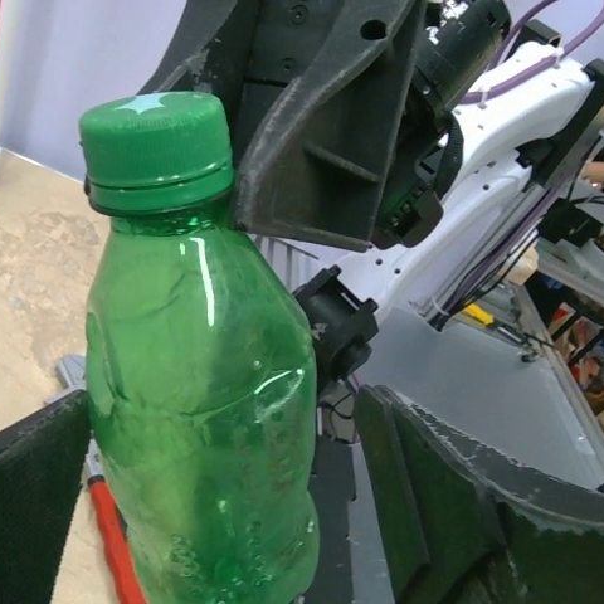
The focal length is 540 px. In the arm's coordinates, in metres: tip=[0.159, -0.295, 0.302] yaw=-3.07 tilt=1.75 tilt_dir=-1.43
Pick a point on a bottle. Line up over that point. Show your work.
Bottle: at (201, 352)
Going straight down, the gripper lands: below the image
Gap right in the image: about -0.019 m
Gap up in the image: about -0.022 m (measured parallel to the ground, though from here the point appears above the landing spot)
Image right, in the arm's axes = (cos(yaw), sin(yaw)) = (cos(-3.07), sin(-3.07)) = (-0.997, -0.072)
Image up, in the arm's axes = (-sin(yaw), cos(yaw)) = (0.072, -0.997)
Move = gap right * image right + gap up * image up = -0.019 * (-0.997, -0.072) + (-0.022) * (0.072, -0.997) = (0.017, 0.023) m
Goal = tip + move = (0.159, -0.295) + (0.017, 0.023) = (0.176, -0.272) m
Distance to move = sqrt(0.017^2 + 0.023^2) = 0.029 m
Lined up before moving (within 0.02 m)? 0.029 >= 0.02, so no
